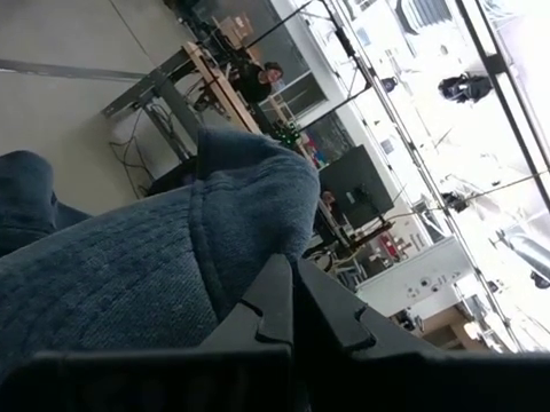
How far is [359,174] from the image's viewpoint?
2.69 metres

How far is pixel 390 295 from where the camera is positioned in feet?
11.64

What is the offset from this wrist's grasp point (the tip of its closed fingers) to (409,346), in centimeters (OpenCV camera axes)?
(1.5, 0.2, -5.1)

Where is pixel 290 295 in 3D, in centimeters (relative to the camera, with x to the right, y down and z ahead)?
(0.3, 2.0, 8.1)

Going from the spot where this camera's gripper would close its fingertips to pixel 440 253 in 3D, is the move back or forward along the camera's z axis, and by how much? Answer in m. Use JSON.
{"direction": "forward", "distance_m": 3.391}

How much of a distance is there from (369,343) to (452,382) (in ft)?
0.08

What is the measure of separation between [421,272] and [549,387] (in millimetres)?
3784

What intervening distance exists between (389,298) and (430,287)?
0.39 m

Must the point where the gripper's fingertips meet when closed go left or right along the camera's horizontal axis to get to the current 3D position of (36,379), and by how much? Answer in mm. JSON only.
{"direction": "left", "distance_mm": 29}

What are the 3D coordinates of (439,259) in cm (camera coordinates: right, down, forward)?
(153.4, 50.0, 350.3)

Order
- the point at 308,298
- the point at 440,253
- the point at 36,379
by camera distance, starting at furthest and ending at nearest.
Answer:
the point at 440,253, the point at 308,298, the point at 36,379

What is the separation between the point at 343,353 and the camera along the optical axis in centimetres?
6.1

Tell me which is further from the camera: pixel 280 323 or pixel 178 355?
pixel 280 323

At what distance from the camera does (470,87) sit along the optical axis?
110.98 inches

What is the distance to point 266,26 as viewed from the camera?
13.290 ft

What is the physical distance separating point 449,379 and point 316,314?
0.04m

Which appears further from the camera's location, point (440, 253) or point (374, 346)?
point (440, 253)

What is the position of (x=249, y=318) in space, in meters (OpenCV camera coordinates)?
(-0.005, 0.021, 0.069)

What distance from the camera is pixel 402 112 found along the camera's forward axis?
3721 mm

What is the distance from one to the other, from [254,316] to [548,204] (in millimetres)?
2406

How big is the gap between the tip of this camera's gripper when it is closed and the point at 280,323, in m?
0.04

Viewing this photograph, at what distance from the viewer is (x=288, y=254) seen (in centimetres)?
13.3

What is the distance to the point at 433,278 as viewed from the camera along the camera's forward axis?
11.534 feet

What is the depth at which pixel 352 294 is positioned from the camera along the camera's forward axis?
81 millimetres

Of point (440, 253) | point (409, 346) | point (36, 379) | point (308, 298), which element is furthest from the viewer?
point (440, 253)

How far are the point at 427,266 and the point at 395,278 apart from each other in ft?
1.04

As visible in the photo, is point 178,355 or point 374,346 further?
point 374,346
